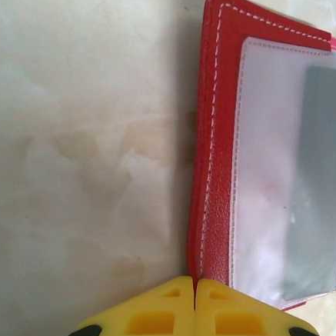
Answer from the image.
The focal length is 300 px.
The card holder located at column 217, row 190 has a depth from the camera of 8.8 cm.
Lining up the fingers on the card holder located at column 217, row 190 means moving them 0.6 cm right and 3.1 cm up.
